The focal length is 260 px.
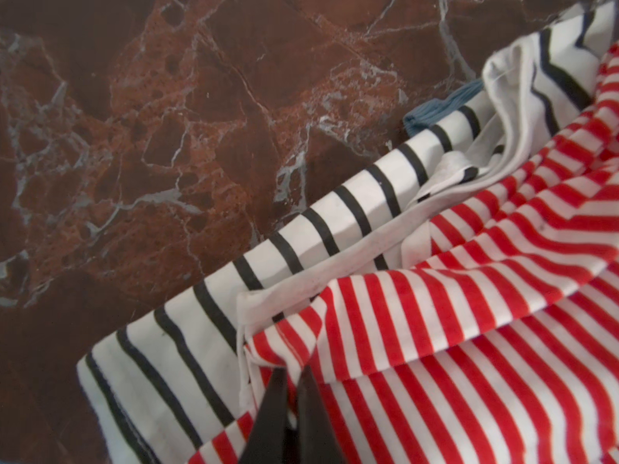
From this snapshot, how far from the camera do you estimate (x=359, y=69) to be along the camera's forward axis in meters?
0.15

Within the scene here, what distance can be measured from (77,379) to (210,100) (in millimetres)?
140

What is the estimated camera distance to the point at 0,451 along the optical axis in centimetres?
10.2

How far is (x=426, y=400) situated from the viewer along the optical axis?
94 mm

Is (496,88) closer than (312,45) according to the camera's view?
Yes

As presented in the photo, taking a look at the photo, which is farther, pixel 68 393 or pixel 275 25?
pixel 275 25

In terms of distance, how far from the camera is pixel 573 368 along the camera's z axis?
0.10 m

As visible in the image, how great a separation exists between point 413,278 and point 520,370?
0.05 m

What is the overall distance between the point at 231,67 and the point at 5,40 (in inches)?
4.11

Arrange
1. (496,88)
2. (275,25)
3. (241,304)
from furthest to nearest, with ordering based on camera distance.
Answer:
(275,25)
(496,88)
(241,304)

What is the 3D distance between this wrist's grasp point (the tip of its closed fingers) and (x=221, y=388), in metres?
0.03

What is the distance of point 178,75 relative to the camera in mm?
128

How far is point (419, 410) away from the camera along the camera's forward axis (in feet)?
0.31

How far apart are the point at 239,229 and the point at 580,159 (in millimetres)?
146

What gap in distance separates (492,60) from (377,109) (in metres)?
0.05

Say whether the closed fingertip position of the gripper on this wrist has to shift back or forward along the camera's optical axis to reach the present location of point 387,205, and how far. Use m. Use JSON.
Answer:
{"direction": "forward", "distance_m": 0.026}

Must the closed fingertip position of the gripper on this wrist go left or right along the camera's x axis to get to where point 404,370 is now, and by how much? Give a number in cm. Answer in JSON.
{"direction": "right", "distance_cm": 4.1}

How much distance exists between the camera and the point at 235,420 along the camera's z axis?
0.309 feet

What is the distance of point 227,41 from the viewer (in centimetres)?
13.5

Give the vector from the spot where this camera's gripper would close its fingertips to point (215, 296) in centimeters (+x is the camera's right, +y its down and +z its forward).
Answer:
(-2.9, -2.6, 0.2)

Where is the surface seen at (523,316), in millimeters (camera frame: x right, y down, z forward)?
(72, 27, 94)

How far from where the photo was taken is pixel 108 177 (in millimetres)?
118

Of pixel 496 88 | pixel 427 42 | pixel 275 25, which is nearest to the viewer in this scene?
pixel 496 88

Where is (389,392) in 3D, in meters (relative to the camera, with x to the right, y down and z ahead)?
(0.028, 0.053, 0.095)

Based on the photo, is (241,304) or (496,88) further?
(496,88)

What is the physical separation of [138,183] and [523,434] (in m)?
0.18

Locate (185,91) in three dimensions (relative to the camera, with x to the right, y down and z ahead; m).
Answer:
(-0.064, -0.068, 0.129)
